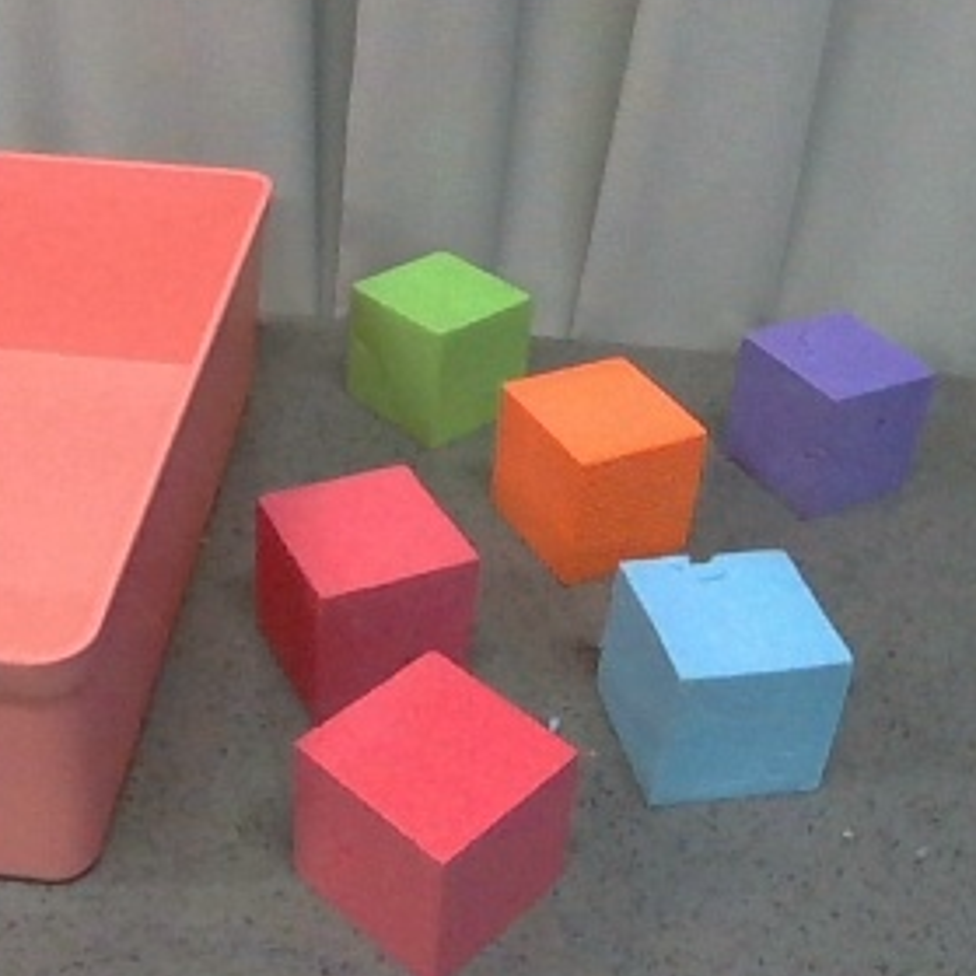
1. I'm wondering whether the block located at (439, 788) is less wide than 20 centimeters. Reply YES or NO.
YES
